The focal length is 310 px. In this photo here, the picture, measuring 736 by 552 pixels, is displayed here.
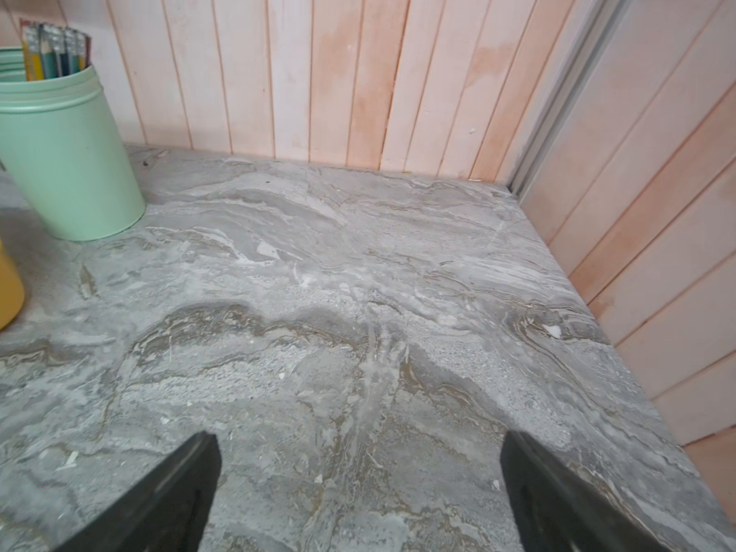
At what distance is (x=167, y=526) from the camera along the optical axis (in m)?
0.077

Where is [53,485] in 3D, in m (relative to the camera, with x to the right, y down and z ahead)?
(-0.218, 0.136, 0.211)

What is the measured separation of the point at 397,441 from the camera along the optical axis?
0.266 meters

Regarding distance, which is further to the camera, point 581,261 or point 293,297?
point 581,261

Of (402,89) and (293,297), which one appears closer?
(293,297)

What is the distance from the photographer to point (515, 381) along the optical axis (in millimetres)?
325

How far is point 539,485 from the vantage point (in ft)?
0.268

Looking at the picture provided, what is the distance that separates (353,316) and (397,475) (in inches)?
5.92

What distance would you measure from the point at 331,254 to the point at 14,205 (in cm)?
40.4

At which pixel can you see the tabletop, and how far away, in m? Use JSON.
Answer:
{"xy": [369, 287], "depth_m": 0.381}

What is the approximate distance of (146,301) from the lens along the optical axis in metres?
0.318

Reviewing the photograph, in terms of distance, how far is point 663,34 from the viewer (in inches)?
15.22

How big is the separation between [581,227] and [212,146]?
0.655 m

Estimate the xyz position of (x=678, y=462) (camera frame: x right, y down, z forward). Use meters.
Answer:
(0.288, 0.161, 0.294)

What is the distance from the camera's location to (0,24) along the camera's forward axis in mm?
418

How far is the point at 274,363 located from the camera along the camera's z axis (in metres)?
0.296

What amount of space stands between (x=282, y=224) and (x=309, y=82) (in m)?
0.242

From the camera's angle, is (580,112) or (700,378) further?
(580,112)
